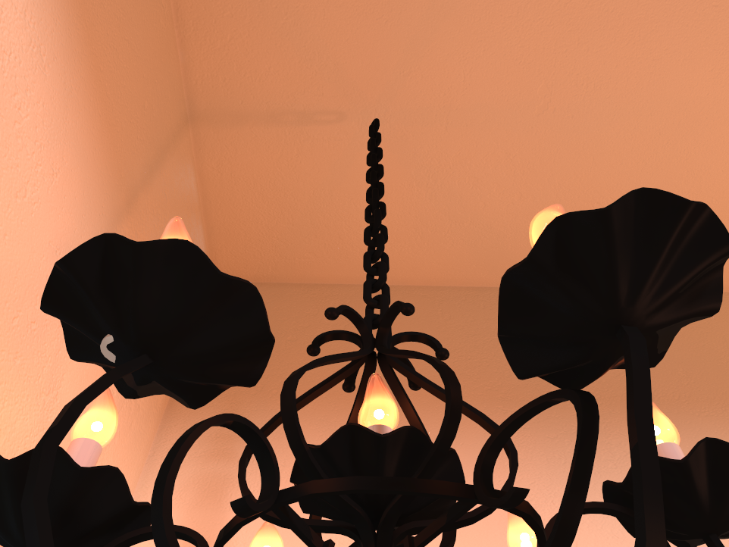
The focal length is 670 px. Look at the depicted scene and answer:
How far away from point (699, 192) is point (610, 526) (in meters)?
0.75

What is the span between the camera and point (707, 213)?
37 cm

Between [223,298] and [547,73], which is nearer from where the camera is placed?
[223,298]

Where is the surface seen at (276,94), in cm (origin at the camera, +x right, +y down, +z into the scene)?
(-16, -34, 128)

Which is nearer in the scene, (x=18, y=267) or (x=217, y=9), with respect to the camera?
(x=18, y=267)

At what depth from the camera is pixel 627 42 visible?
122cm

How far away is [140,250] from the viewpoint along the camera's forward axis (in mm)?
371

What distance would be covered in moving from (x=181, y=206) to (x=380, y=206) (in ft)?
1.59

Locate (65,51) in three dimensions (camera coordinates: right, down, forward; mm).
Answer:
(-338, -250, 775)

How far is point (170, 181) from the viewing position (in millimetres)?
1190

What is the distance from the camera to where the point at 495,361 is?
1.31 metres

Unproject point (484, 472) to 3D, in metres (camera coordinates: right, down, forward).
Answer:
(0.07, 0.12, 0.41)

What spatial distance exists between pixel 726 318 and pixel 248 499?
53.6 inches

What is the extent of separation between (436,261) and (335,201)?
0.88 feet

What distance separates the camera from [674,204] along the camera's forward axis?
353mm

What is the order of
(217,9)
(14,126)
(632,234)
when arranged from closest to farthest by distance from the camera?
1. (632,234)
2. (14,126)
3. (217,9)

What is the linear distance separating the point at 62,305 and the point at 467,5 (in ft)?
3.29

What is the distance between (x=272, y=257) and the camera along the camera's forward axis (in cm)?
149

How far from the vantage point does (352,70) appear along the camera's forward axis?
4.12 feet

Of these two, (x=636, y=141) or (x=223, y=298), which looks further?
(x=636, y=141)

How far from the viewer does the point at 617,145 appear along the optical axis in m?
1.33

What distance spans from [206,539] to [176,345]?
2.24 ft

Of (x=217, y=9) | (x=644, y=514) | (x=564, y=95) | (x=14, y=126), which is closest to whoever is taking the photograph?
(x=644, y=514)
